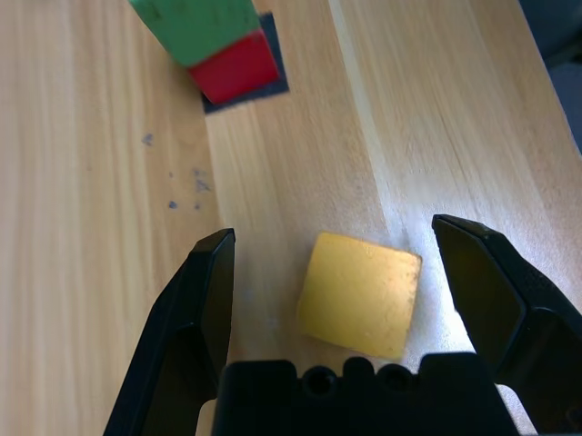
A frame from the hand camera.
From the camera, how far is the matte yellow cube located at (358, 293)? Give it in inches.
Answer:
around 5.2 inches
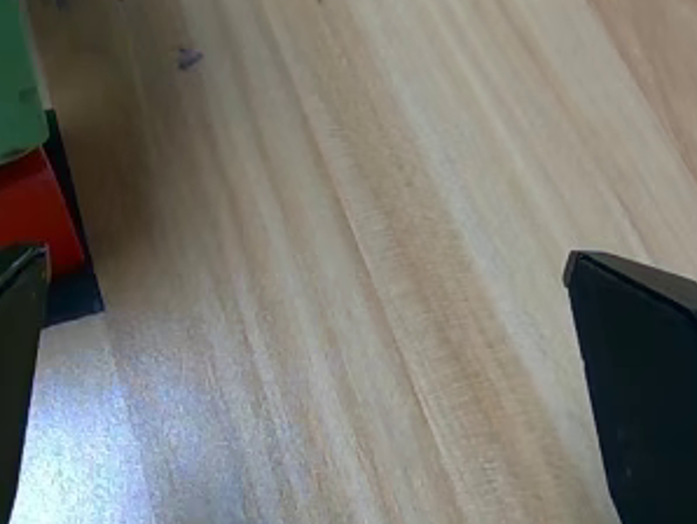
From the camera, how far is the point at (553, 157)? Give it in inches.
Answer:
around 8.9 inches
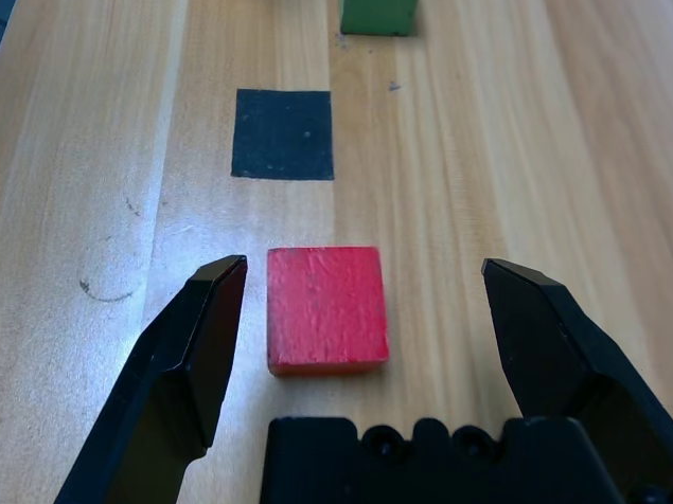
From the camera, how far is the red block located at (326, 307)? Give it in inches.
Answer:
around 5.5 inches
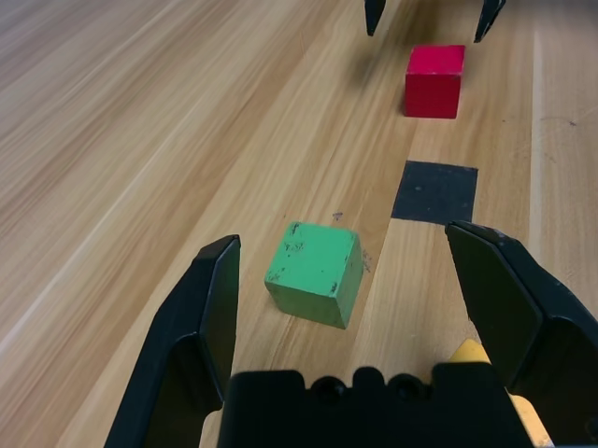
From the camera, how far is the green block located at (315, 271)? Give it in inches.
Answer:
around 7.5 inches
